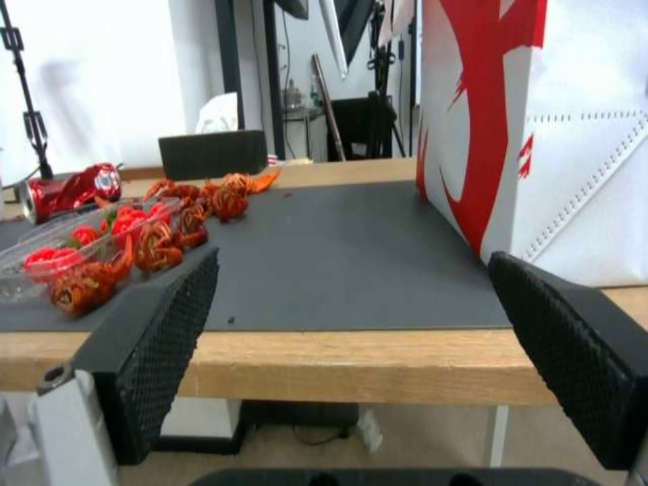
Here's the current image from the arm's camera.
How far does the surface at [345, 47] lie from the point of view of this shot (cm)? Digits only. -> 128.9
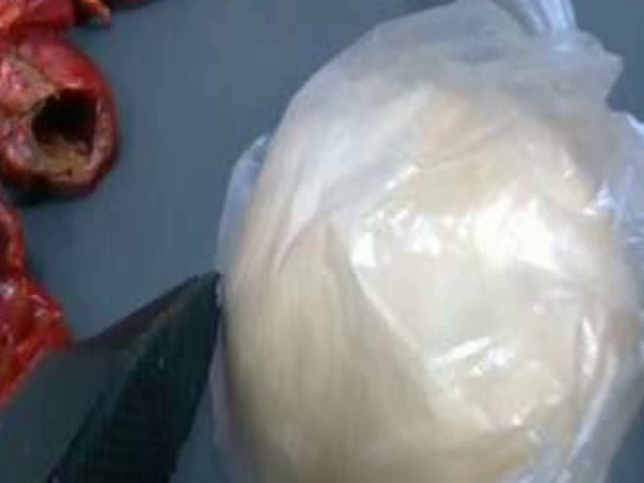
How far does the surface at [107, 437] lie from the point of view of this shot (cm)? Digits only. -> 9.0
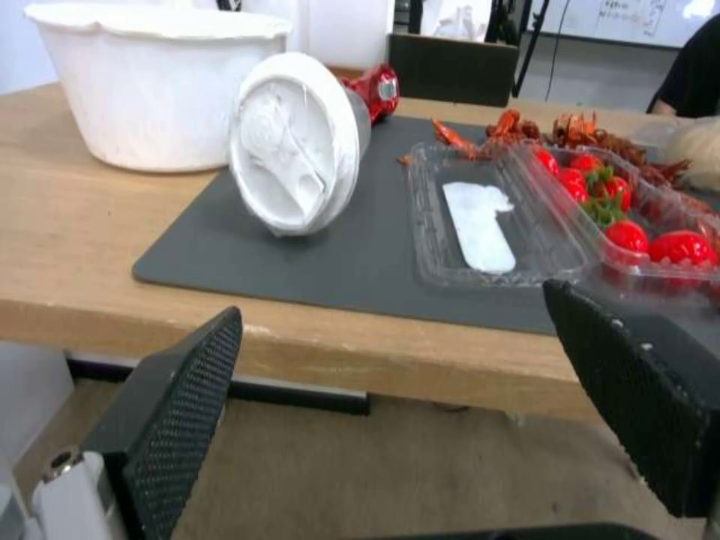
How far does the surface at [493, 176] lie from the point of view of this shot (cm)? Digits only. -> 35.2
